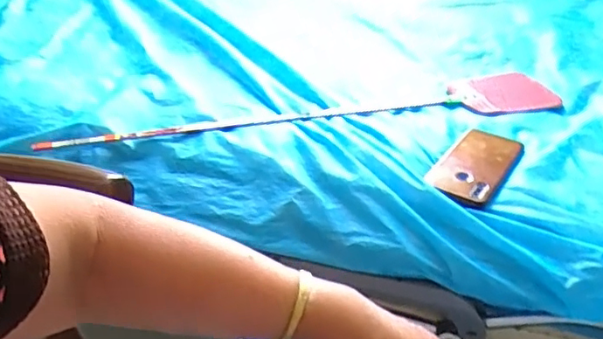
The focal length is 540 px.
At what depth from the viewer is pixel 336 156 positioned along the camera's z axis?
2.207 ft

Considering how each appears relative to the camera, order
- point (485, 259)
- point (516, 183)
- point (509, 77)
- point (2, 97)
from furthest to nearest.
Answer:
point (509, 77) > point (2, 97) > point (516, 183) > point (485, 259)

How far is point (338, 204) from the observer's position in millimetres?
634

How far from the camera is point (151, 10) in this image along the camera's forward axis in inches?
42.23

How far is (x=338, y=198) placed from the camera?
2.091ft

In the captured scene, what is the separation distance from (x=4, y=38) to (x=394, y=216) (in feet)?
2.71

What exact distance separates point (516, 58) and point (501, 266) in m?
0.52

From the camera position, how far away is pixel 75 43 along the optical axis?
94.2 cm

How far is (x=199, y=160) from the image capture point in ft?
2.30

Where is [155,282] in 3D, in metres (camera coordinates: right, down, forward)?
(-0.091, 0.070, 0.335)

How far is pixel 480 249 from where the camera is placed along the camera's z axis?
579mm

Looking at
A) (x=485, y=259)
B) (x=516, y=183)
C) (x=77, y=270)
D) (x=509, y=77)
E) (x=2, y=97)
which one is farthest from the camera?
(x=509, y=77)

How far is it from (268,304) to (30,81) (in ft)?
2.19

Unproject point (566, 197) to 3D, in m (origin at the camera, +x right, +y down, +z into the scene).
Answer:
(0.302, 0.031, 0.615)

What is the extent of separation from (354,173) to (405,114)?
0.592 feet

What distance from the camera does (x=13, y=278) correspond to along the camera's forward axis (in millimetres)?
261

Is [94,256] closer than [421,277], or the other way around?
[94,256]

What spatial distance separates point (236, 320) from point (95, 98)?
58.4 cm

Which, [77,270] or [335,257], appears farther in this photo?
[335,257]

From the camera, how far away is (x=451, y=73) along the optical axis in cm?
88.4

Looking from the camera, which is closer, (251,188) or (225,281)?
(225,281)

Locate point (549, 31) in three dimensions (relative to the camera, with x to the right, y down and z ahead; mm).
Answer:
(457, -256, 996)

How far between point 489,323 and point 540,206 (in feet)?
0.47
